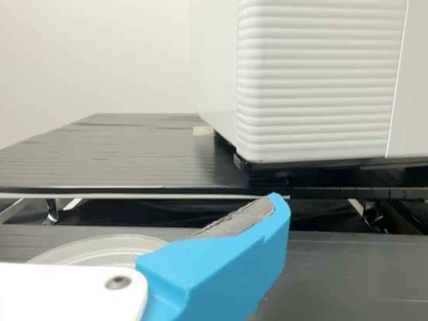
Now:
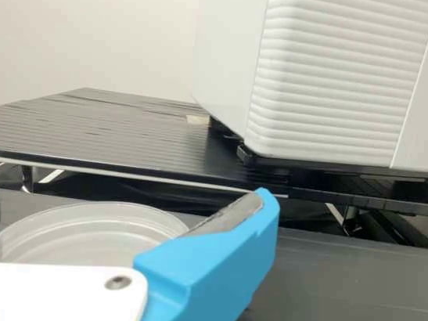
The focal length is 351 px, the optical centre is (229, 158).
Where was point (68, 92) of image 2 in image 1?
[80, 120]
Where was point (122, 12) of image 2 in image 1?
[123, 36]
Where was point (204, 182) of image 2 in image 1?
[211, 192]
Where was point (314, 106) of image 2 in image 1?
[298, 108]
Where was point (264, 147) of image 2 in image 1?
[254, 154]
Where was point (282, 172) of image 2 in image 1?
[282, 174]
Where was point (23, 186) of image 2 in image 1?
[48, 215]
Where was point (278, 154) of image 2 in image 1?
[270, 159]
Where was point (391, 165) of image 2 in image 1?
[386, 155]
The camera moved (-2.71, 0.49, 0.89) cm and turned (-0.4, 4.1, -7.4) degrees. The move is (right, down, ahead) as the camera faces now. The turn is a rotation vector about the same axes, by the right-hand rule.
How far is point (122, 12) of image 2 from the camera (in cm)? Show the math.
Match in image 1: (123, 36)
Lens distortion: small
Without the rotation = (123, 36) rotated by (0.4, -4.1, 7.4) degrees = (112, 16)
Shift in x = 112 - 122 = -10 px
Pixels from centre = 112 - 229 = -117 px
Depth = (focal length * move right - pixels from centre * move ahead) / shift = (351 * (-2.71) - (-117) * 0.89) / (-10) = (-951.21 - (-104.13)) / (-10) = -847.08 / (-10) = 84.7 cm
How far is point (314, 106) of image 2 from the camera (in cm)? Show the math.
Match in image 1: (298, 108)
Lens distortion: small
Without the rotation = (298, 108) rotated by (0.4, -4.1, 7.4) degrees = (278, 114)
Shift in x = 278 - 314 = -36 px
Pixels from centre = 278 - 229 = 49 px
Depth = (focal length * move right - pixels from centre * move ahead) / shift = (351 * (-2.71) - 49 * 0.89) / (-36) = (-951.21 - 43.61) / (-36) = -994.82 / (-36) = 27.6 cm
